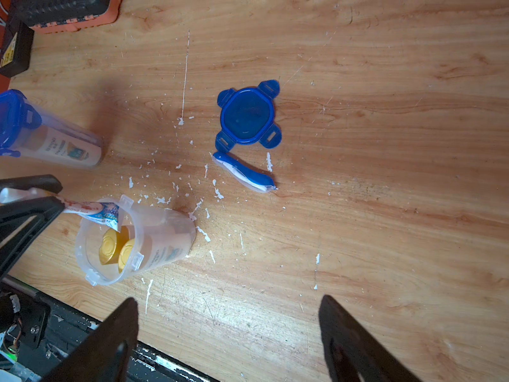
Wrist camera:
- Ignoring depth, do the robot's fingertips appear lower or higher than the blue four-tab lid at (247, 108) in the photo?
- Lower.
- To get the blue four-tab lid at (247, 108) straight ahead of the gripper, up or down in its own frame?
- Up.
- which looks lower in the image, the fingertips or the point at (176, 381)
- The point at (176, 381).
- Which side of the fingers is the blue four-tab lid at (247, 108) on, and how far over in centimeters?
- Right 2.6 cm.
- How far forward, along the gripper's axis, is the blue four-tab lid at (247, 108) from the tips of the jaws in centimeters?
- 29.1 cm.
